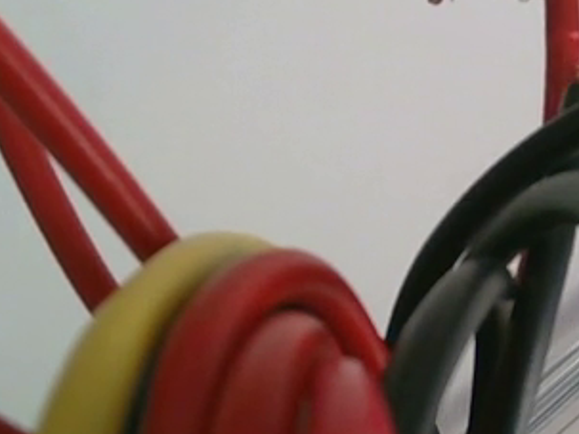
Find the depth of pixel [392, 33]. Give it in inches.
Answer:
That's 24.4 in.
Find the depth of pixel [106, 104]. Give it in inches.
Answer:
That's 21.7 in.
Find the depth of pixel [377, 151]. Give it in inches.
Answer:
That's 26.6 in.
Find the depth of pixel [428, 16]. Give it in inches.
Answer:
That's 24.6 in.
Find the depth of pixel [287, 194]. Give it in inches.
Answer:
That's 25.9 in.
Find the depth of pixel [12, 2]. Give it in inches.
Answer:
That's 19.5 in.
